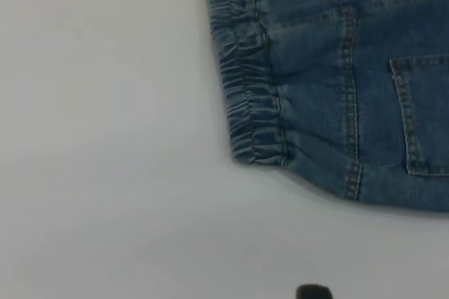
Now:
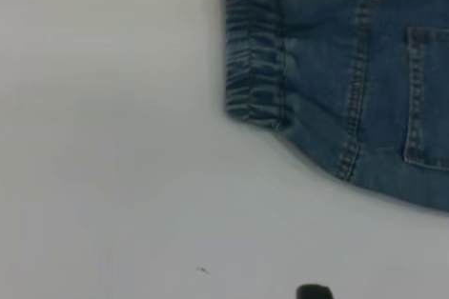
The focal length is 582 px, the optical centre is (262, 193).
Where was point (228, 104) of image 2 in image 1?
[234, 150]
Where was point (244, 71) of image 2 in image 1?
[245, 119]
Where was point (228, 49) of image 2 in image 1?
[227, 103]
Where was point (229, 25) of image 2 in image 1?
[225, 83]
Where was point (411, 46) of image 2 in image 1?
[395, 74]
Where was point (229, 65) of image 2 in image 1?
[230, 116]
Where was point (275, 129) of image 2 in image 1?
[281, 164]
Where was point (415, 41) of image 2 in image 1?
[398, 70]
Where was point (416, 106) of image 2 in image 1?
[409, 124]
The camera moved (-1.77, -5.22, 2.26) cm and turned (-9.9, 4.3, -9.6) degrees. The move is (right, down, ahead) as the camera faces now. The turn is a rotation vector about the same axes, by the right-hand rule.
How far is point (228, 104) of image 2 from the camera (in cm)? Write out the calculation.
Match in image 1: (234, 150)
Lens distortion: small
With the camera's turn undone = (234, 150) rotated by (9.9, -4.3, 9.6) degrees = (205, 38)
Shift in y = 38 − 104 = -66 px
Pixels from centre = 38 − 193 = -155 px
Depth = (focal length × move down − pixels from centre × move ahead) ÷ shift = (582 × (-5.22) − (-155) × 2.26) ÷ (-66) = (-3038.04 − (-350.3)) ÷ (-66) = -2687.74 ÷ (-66) = 40.7 cm
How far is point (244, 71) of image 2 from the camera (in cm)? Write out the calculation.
Match in image 1: (245, 119)
Lens distortion: small
With the camera's turn undone = (245, 119) rotated by (9.9, -4.3, 9.6) degrees = (222, 8)
Shift in y = 8 − 71 = -63 px
Pixels from centre = 8 − 193 = -185 px
Depth = (focal length × move down − pixels from centre × move ahead) ÷ shift = (582 × (-5.22) − (-185) × 2.26) ÷ (-63) = (-3038.04 − (-418.1)) ÷ (-63) = -2619.94 ÷ (-63) = 41.6 cm
